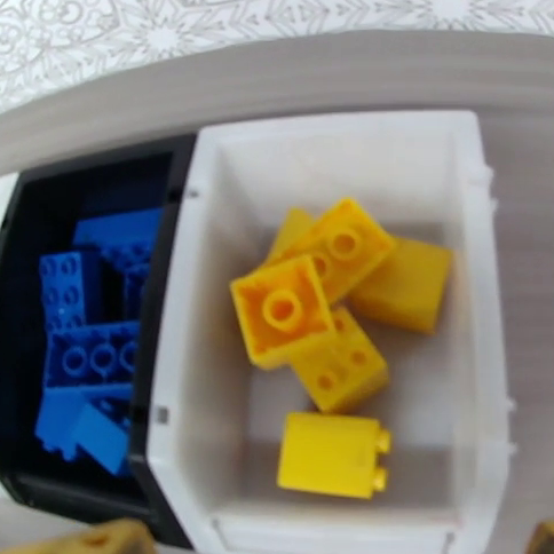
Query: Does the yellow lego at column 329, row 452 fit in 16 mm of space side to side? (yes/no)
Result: no
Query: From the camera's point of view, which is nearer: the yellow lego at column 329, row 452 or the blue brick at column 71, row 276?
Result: the yellow lego
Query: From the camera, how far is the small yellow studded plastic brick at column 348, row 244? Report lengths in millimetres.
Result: 205 mm
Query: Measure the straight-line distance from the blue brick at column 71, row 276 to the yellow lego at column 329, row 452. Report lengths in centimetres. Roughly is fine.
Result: 16 cm
